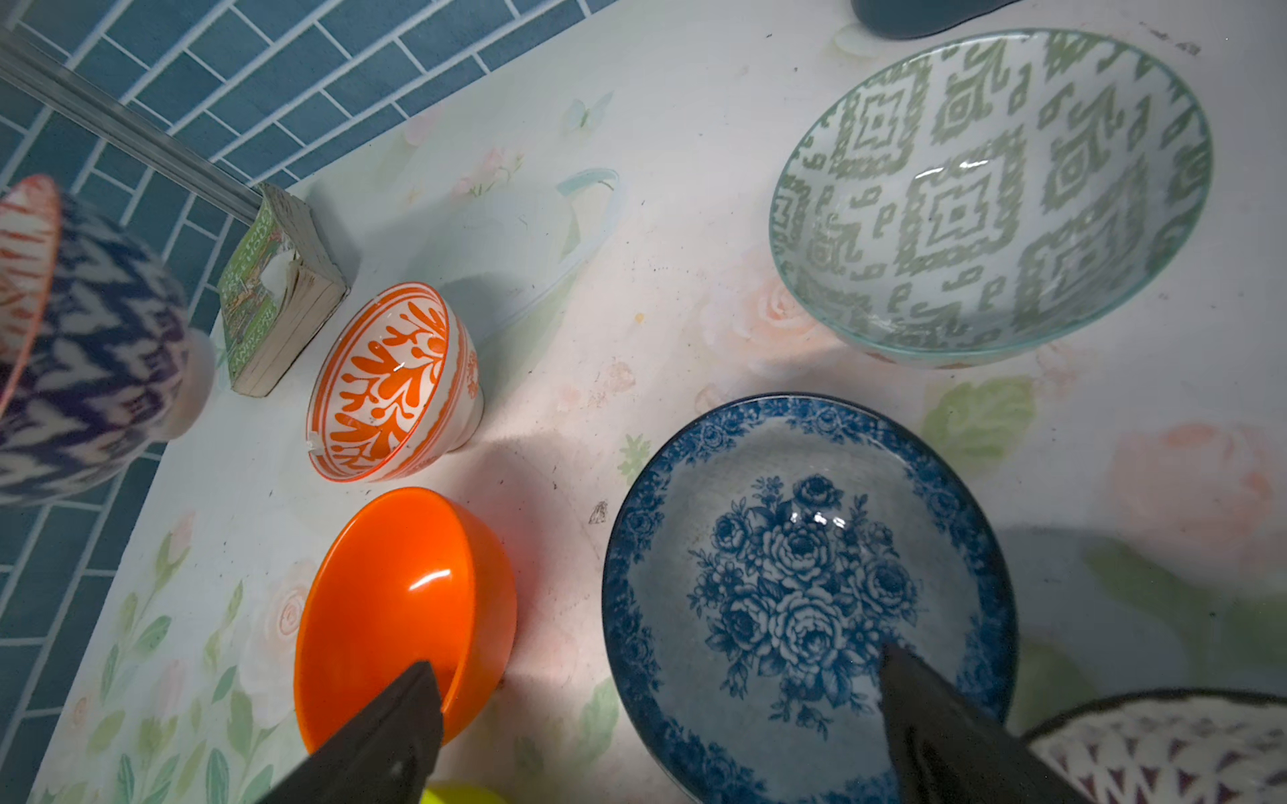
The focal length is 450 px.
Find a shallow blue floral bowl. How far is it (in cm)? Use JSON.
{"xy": [802, 543], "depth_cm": 17.9}
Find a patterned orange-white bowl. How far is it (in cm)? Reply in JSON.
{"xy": [395, 409], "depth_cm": 28.9}
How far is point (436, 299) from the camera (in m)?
0.25
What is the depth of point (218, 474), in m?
0.43
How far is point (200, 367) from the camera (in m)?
0.17
